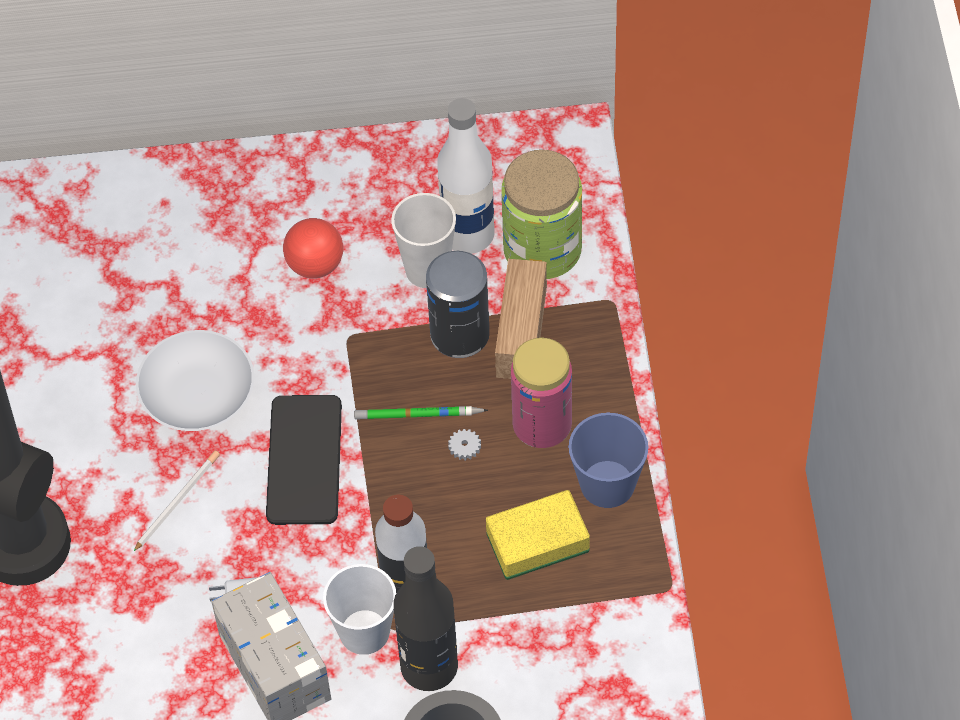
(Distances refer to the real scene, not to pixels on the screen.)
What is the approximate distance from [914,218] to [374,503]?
2.189 ft

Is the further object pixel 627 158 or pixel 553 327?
pixel 627 158

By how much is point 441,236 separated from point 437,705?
0.582 metres

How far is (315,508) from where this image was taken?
9.968 feet

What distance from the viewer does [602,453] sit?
305.4 cm

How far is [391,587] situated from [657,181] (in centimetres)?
164.2

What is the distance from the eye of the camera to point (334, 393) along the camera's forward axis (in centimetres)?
312.4

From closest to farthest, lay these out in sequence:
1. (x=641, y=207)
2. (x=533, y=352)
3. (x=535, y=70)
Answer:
(x=533, y=352) → (x=535, y=70) → (x=641, y=207)

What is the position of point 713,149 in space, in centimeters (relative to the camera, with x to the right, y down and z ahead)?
(36.6, -33.0, 445.3)

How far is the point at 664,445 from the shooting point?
164.19 inches

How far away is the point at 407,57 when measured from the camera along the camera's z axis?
10.659 ft

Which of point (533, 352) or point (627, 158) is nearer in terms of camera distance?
point (533, 352)

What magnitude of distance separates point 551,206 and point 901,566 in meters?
0.682

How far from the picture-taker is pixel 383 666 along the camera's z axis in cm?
294.6

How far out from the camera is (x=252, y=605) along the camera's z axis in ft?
9.508

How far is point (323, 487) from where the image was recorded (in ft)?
10.012

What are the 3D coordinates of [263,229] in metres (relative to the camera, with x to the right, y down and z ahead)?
(-0.247, -0.149, 3.243)
